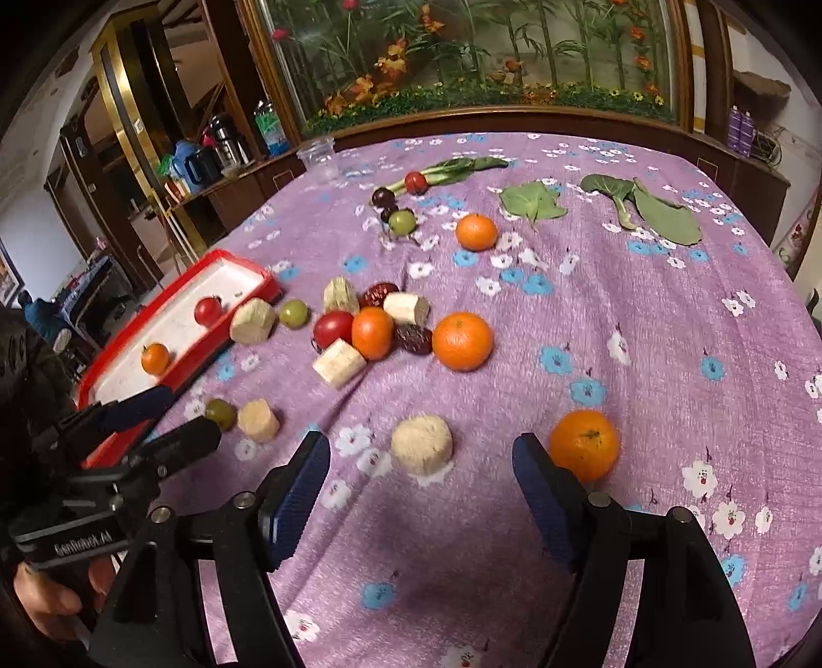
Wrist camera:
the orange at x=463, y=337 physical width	3 cm.
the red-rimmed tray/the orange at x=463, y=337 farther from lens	The red-rimmed tray.
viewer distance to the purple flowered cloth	11 cm.
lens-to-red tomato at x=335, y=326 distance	21 cm.
